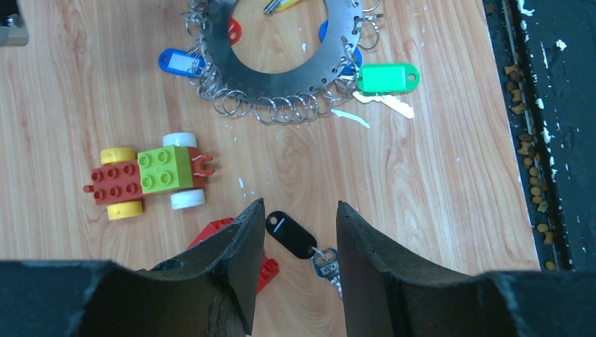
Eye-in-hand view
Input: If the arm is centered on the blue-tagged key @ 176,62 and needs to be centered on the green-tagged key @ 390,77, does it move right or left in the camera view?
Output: right
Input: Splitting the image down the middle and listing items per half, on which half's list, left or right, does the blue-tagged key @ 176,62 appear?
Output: left
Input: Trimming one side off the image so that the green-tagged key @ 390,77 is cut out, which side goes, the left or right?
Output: right
